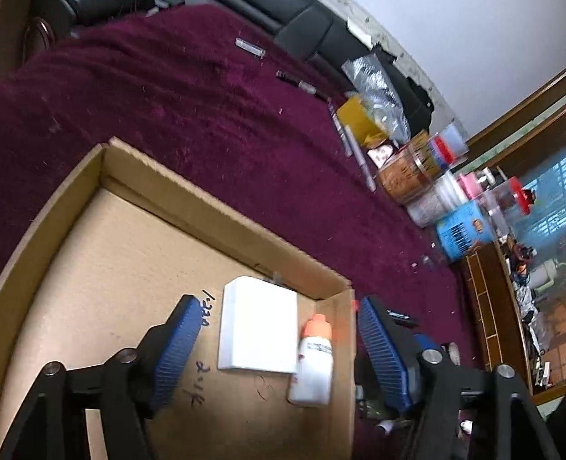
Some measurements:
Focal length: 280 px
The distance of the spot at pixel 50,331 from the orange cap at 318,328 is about 17.2 centimeters.
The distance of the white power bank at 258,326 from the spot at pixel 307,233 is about 13.2 centimeters.
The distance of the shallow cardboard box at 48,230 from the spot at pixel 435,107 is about 194.3 centimeters.
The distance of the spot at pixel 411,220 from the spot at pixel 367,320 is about 43.2 centimeters.
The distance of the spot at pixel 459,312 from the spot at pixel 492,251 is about 77.3 centimeters.
